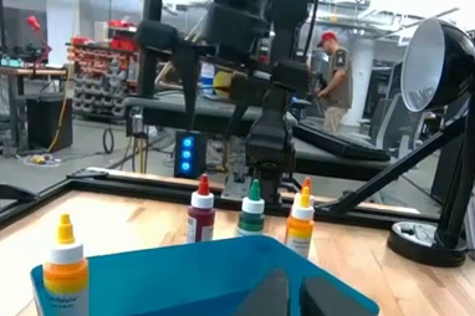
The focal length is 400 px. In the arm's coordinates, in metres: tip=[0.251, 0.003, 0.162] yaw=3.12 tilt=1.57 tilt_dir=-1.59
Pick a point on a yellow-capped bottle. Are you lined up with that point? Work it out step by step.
Yellow-capped bottle: at (66, 270)
Where the gripper would land if it went straight down: below the picture
Offset right in the picture: about -0.163 m
Offset up in the picture: about 0.211 m
Picture right, in the arm's axes = (cos(yaw), sin(yaw)) = (cos(3.12), sin(3.12)) = (-1.000, 0.022)
Picture up, in the arm's axes = (-sin(yaw), cos(yaw)) = (-0.022, -1.000)
Move = offset right * picture right + offset up * picture up = -0.163 * (-1.000, 0.022) + 0.211 * (-0.022, -1.000) = (0.158, -0.215) m
Goal = tip + move = (0.251, 0.003) + (0.158, -0.215) = (0.409, -0.212) m
Length of the move = sqrt(0.158^2 + (-0.215)^2) = 0.267 m
Lined up (within 0.02 m)? 0.267 >= 0.02, so no
